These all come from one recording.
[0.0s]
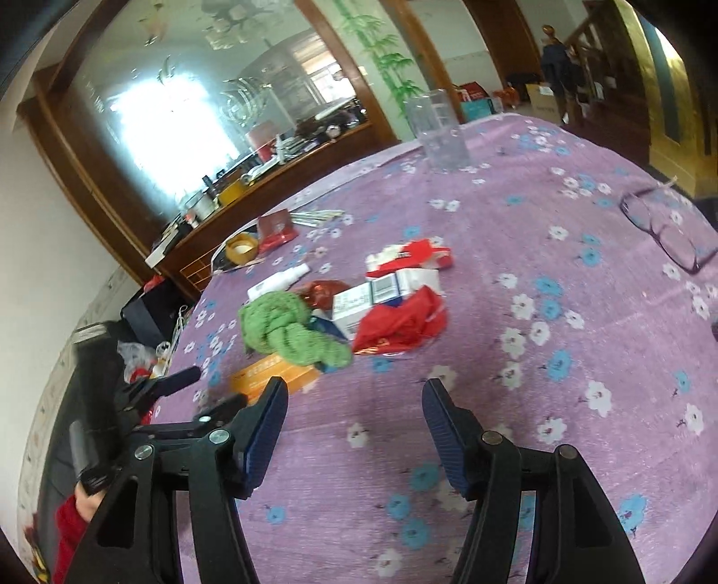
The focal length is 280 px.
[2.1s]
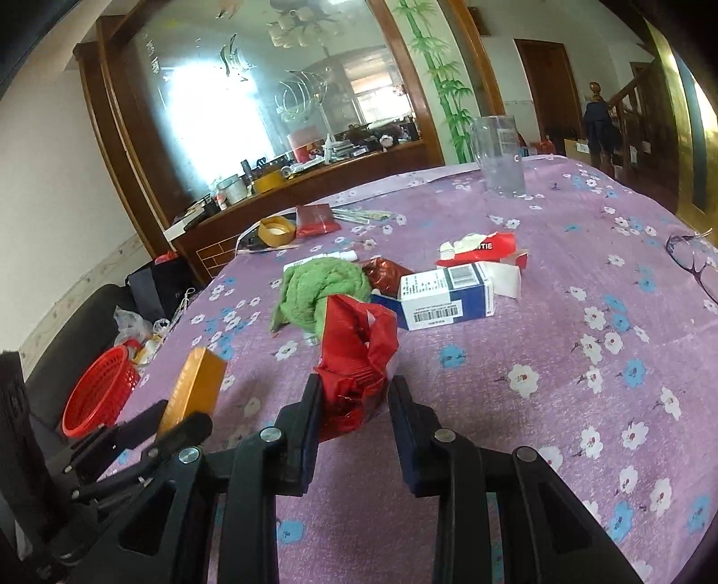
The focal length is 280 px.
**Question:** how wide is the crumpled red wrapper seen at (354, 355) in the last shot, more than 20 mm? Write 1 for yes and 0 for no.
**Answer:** 1

